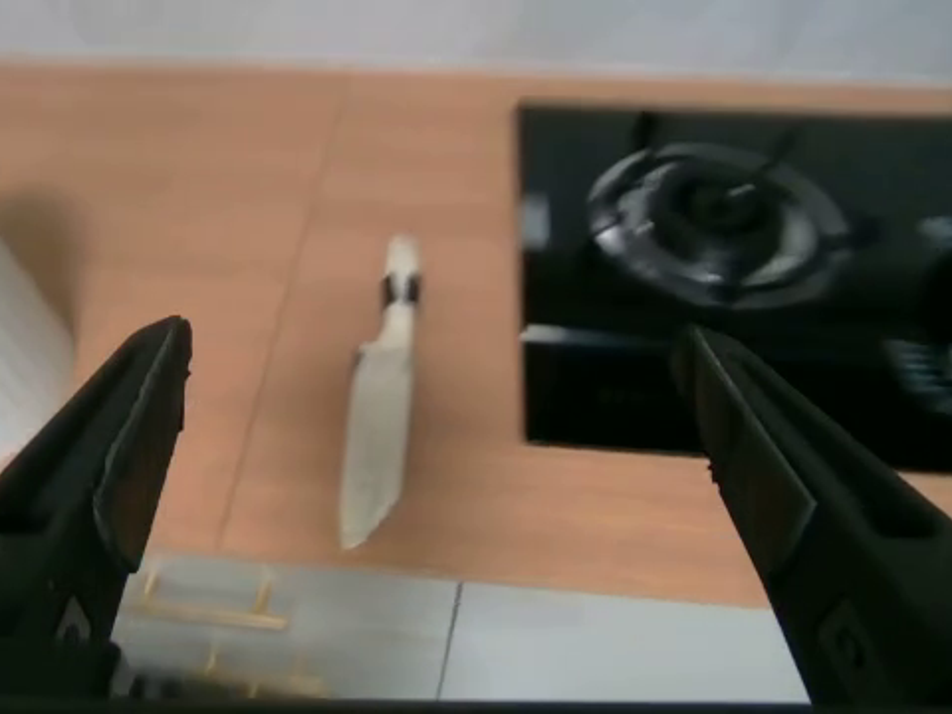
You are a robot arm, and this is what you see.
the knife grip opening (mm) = 43
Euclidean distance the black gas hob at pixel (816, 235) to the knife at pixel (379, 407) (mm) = 426
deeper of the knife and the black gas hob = black gas hob
